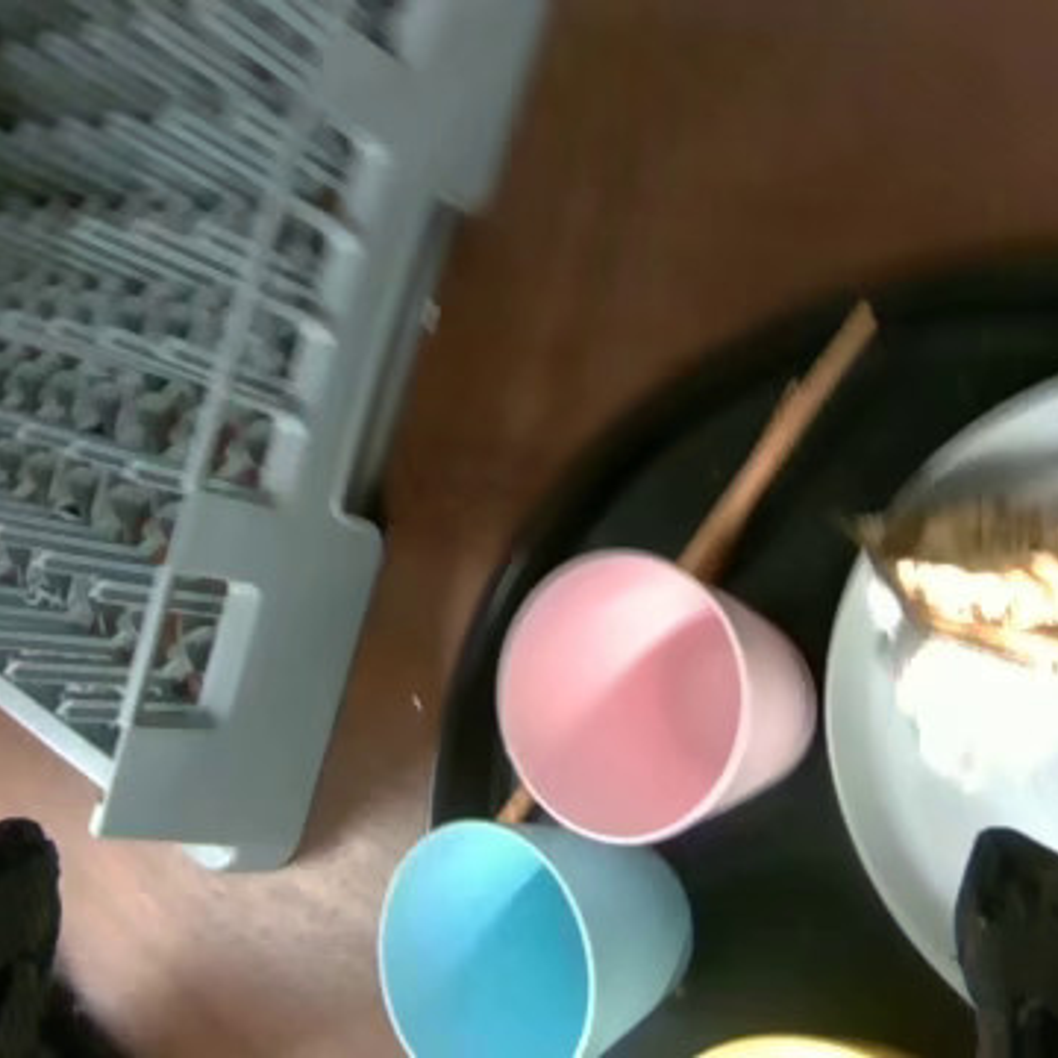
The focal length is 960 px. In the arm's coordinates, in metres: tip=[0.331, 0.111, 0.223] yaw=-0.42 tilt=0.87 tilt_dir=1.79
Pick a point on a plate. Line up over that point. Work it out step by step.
Plate: at (918, 818)
Going straight down, the gripper lands at: (961, 797)
Gap right in the image ≈ -0.012 m
Gap up in the image ≈ -0.007 m
Image right, in the arm's axes = (cos(yaw), sin(yaw)) = (cos(-0.42), sin(-0.42)) = (0.913, -0.408)
Image up, in the arm's axes = (-sin(yaw), cos(yaw)) = (0.408, 0.913)
Move = gap right · image right + gap up · image up = -0.012 · (0.913, -0.408) + (-0.007) · (0.408, 0.913) = (-0.014, -0.001) m
New position = tip + move = (0.331, 0.111) + (-0.014, -0.001) = (0.317, 0.110) m
Length of the move = √((-0.014)² + (-0.001)²) = 0.014 m
Lined up to begin with (within 0.02 m)? 0.014 < 0.02, so yes
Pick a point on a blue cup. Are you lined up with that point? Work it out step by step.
Blue cup: at (533, 915)
Going straight down, the gripper lands at: (961, 797)
Gap right in the image ≈ -0.132 m
Gap up in the image ≈ -0.040 m
Image right, in the arm's axes = (cos(yaw), sin(yaw)) = (cos(-0.42), sin(-0.42)) = (0.913, -0.408)
Image up, in the arm's axes = (-sin(yaw), cos(yaw)) = (0.408, 0.913)
Move = gap right · image right + gap up · image up = -0.132 · (0.913, -0.408) + (-0.040) · (0.408, 0.913) = (-0.137, 0.017) m
New position = tip + move = (0.331, 0.111) + (-0.137, 0.017) = (0.194, 0.128) m
Length of the move = √((-0.137)² + 0.017²) = 0.138 m
Lined up (within 0.02 m)? 0.138 ≥ 0.02, so no
